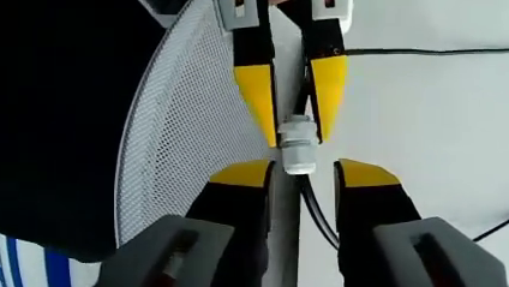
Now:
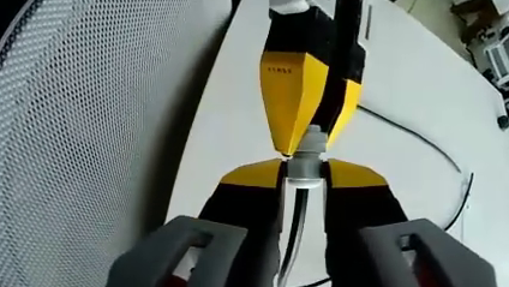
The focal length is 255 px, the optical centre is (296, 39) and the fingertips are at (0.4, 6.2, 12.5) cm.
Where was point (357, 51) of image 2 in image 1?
[321, 25]
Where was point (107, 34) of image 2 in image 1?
[195, 106]
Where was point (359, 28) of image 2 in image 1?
[312, 3]
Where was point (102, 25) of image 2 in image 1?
[189, 102]
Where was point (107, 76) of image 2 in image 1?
[210, 139]
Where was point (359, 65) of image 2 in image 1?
[332, 37]
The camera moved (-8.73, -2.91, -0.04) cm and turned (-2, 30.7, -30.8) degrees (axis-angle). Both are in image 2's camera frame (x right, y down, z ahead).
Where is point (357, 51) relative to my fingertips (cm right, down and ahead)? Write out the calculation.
Same point in image 1: (321, 25)
Lens distortion: small
With the camera's turn undone = (321, 25) rotated by (2, -30.7, 30.8) degrees = (191, -8)
Shift in x = 191 - 357 = -166 px
Pixels from centre = 191 - 296 = -105 px
Depth = (focal length * move right - pixels from centre * move ahead) / shift = (255 * (-8.73) - (-105) * (-0.04)) / (-166) = (-2226.15 - 4.2) / (-166) = -2230.35 / (-166) = 13.4 cm
Right of the camera = (x - centre x) * depth / focal length = (357 - 296) * 13.4 / 255 = 3.2 cm
Down from the camera = (y - centre y) * depth / focal length = (51 - 39) * 13.4 / 255 = 0.6 cm
From the fingertips = (right, down, depth) - fingertips = (3.2, 0.6, 13.4) - (0.4, 6.2, 12.5) = (2.8, -5.6, 0.9) cm
Would the fingertips close on that exact spot? no
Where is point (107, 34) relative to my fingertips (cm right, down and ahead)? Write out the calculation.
Same point in image 1: (195, 106)
Lens distortion: too large to triangulate
Depth ~ 15.4 cm
Right of the camera ~ -14.3 cm
Down from the camera ~ -0.4 cm
From the fingertips = (right, down, depth) - fingertips = (-14.3, -0.4, 15.4) - (0.4, 6.2, 12.5) = (-14.7, -6.6, 2.9) cm
Would the fingertips close on that exact spot? no
